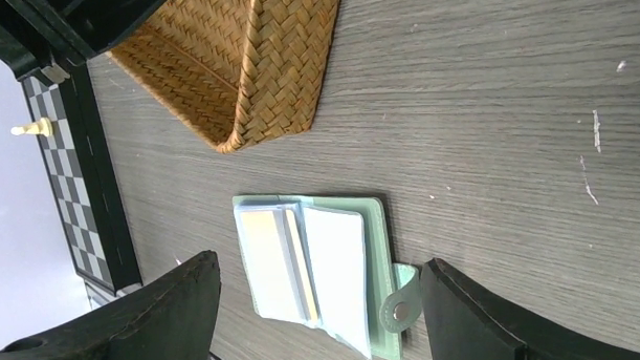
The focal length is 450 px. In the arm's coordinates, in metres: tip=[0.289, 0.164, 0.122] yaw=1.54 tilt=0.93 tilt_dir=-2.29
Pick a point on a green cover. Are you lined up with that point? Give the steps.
Green cover: pixel (361, 205)
Where the gripper would land if it went straight down: (482, 192)
Gap right in the image ≈ -0.070 m
Gap up in the image ≈ -0.022 m
Image right, in the arm's axes = (cos(yaw), sin(yaw)) = (cos(1.54), sin(1.54)) = (0.031, 1.000)
Image up, in the arm's axes = (-sin(yaw), cos(yaw)) = (-1.000, 0.031)
Move = gap right * image right + gap up * image up = -0.070 * (0.031, 1.000) + (-0.022) * (-1.000, 0.031) = (0.020, -0.071) m
Goal = tip + move = (0.289, 0.164) + (0.020, -0.071) = (0.309, 0.093) m
Length of the move = sqrt(0.020^2 + (-0.071)^2) = 0.074 m
Lined up (within 0.02 m)? 0.074 >= 0.02, so no
